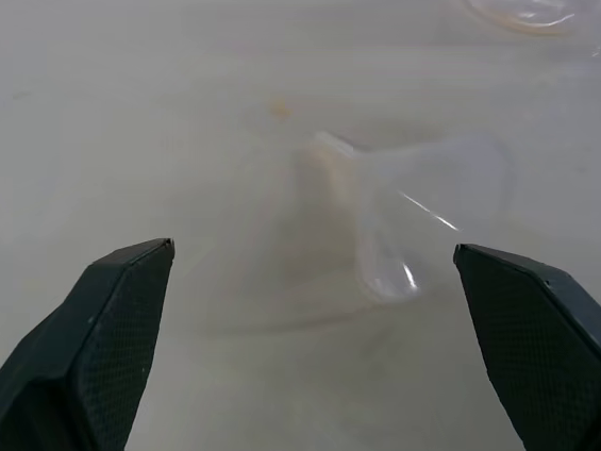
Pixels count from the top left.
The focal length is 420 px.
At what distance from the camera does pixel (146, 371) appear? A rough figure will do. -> Roughly 8 cm from the viewpoint.
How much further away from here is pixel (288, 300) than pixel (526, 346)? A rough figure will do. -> Around 5 cm, I think.
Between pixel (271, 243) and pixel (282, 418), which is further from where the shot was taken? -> It's pixel (271, 243).
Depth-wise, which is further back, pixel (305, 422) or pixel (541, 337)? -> The farther one is pixel (305, 422).
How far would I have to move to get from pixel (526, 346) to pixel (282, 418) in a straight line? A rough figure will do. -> Roughly 5 cm.
